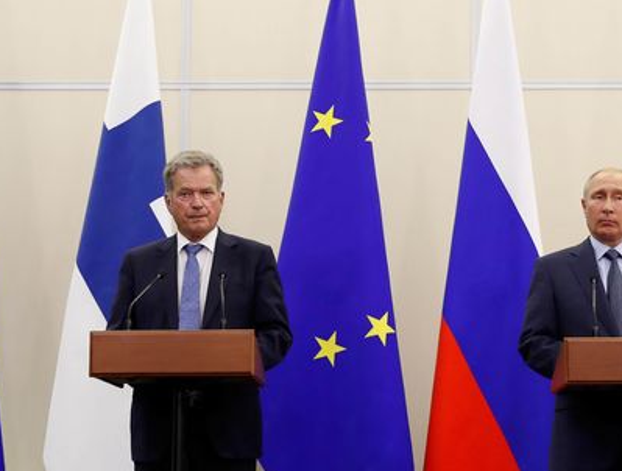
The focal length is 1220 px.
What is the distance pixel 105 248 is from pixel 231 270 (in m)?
1.15

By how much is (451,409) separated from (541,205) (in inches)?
40.1

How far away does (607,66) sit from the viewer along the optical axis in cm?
486

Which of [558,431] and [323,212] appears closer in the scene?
[558,431]

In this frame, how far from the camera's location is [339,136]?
172 inches

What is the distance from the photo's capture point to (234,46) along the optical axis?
194 inches

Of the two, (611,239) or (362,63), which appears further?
(362,63)

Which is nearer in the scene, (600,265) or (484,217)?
(600,265)

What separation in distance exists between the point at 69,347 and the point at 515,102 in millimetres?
1798

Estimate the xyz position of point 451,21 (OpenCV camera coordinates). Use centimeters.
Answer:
(56, -86, 491)

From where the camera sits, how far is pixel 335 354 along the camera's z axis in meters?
4.21

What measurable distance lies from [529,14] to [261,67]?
110 cm

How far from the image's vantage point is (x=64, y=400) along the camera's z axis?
166 inches

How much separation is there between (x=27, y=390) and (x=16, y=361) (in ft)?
0.40

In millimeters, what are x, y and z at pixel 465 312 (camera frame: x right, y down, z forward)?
(535, 267, 4225)

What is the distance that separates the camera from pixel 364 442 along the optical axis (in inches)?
163

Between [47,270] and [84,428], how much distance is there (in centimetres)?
81

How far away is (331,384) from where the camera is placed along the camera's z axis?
13.7 feet

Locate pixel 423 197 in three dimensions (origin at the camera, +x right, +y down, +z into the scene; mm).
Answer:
(440, -149, 4796)

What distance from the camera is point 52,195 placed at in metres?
4.83

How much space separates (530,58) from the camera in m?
4.89
